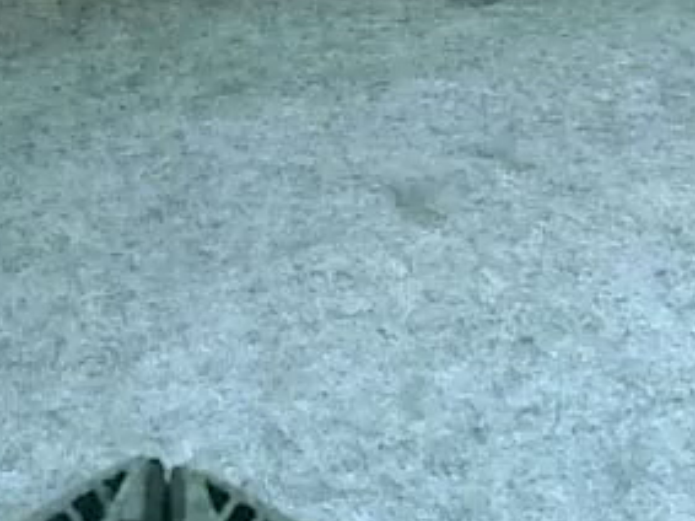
[request] Please tell me the depth of the spot at pixel 160,281 as seen from the camera.
[reply] 277 mm.
[request] The spot at pixel 659,335 is how far from the camera?
[reply] 275 mm.
[request] Depth to the spot at pixel 165,246, please.
[reply] 286 mm.
[request] What is the depth value of the spot at pixel 254,463?
[reply] 238 mm.
[request] The spot at pixel 212,512 and the spot at pixel 345,15: which one is nearer to the camera?
[reply] The spot at pixel 212,512.
[request] what's the real distance the spot at pixel 224,303 to the spot at pixel 254,463
[reply] 49 mm.
